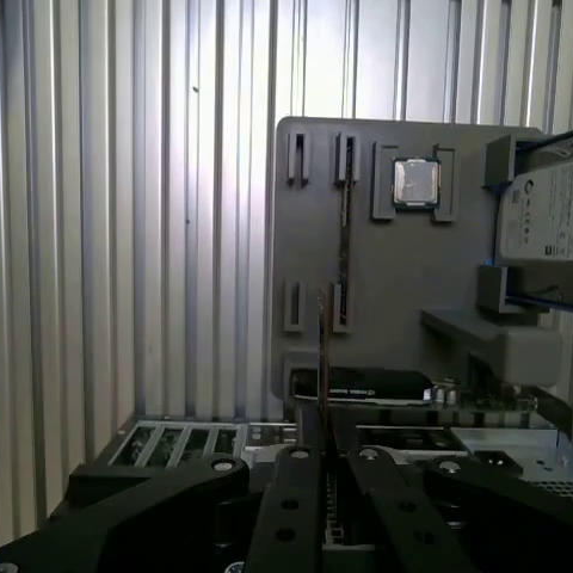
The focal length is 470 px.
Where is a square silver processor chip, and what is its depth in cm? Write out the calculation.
Position in the image: (417, 176)
Endpoints: (416, 159), (416, 207)
Apparent span = 207 - 159 = 48 px
Real span ≈ 3.4 cm
Distance = focal length · real span / apparent span = 470 · 3.4 / 48 = 33.3 cm
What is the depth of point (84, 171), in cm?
35.1
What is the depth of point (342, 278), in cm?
35.3
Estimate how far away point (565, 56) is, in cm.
36.1
